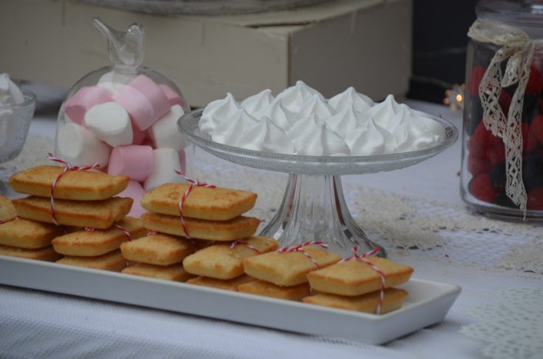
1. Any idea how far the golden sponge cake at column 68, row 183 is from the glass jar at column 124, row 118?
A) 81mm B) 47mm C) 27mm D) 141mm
D
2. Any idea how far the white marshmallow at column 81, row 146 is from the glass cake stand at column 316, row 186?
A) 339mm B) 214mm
B
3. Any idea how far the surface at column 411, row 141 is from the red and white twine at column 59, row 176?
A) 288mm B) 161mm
A
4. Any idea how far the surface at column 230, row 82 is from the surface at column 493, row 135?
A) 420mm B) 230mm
A
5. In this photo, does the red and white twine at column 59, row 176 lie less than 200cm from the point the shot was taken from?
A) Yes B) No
A
